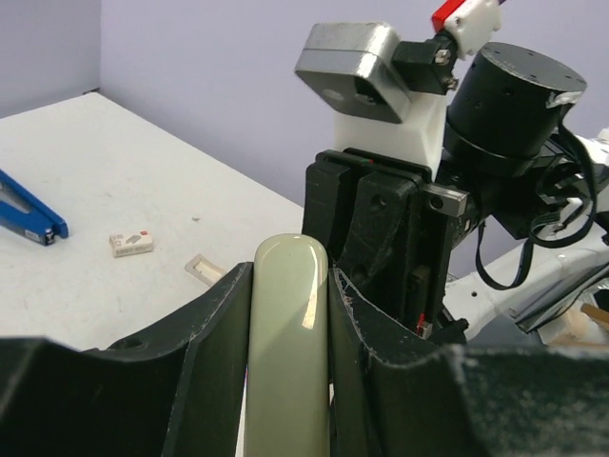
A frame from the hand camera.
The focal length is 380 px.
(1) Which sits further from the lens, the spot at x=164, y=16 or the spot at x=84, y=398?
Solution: The spot at x=164, y=16.
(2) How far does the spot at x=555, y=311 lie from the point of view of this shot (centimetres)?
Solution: 68.3 centimetres.
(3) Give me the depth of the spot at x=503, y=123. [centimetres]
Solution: 19.0 centimetres.
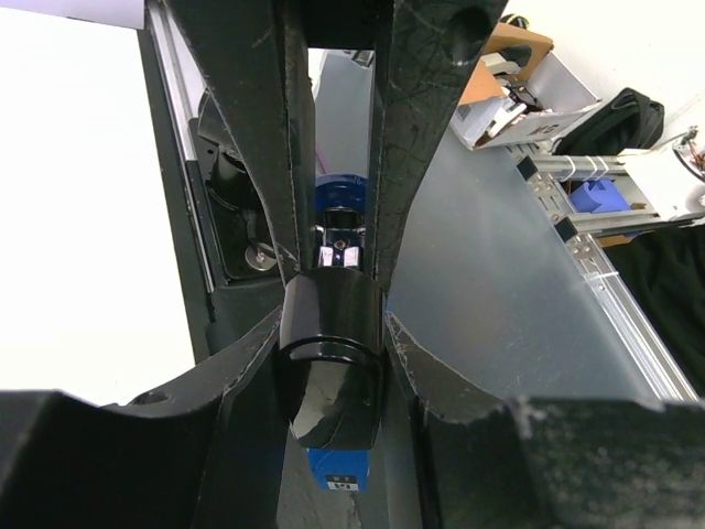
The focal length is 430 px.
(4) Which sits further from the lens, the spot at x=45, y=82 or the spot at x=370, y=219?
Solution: The spot at x=45, y=82.
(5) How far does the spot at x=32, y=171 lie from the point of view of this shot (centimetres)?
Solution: 36.8 centimetres.
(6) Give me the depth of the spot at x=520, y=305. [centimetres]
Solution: 53.3 centimetres.
